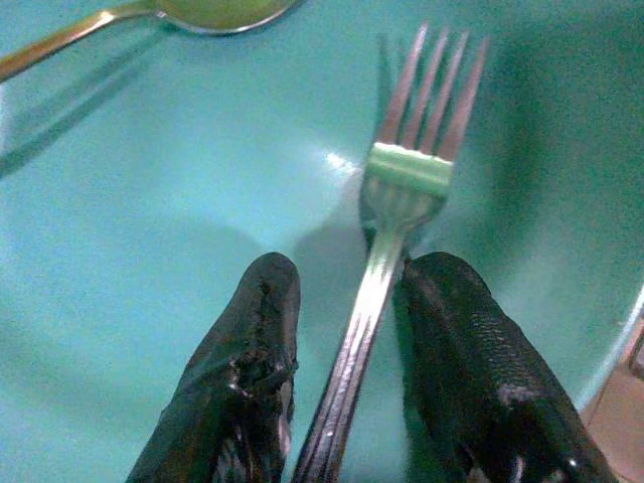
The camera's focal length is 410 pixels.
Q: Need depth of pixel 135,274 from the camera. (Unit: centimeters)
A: 11.9 centimeters.
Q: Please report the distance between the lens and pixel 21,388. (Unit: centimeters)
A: 10.6 centimeters.
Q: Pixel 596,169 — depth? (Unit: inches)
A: 3.4 inches.
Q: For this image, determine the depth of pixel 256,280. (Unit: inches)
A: 3.5 inches.
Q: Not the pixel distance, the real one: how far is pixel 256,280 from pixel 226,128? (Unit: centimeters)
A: 5.4 centimeters.
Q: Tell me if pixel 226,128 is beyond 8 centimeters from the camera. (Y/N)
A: Y.
